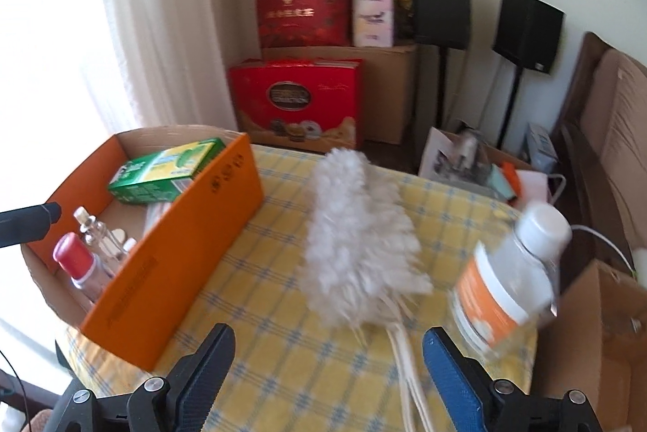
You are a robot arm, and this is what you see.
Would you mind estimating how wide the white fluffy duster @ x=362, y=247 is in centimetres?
Around 8.8 centimeters.
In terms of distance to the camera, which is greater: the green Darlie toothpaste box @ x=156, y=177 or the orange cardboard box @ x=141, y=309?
The green Darlie toothpaste box.
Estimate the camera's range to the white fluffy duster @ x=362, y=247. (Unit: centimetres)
Around 20.5 centimeters.
